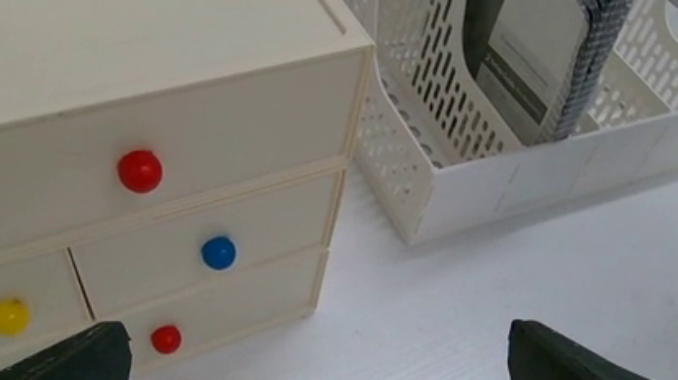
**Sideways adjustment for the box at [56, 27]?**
4.4 inches left

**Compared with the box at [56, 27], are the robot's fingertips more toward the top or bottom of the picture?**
bottom

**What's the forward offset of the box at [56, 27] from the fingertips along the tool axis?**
about 6.5 inches

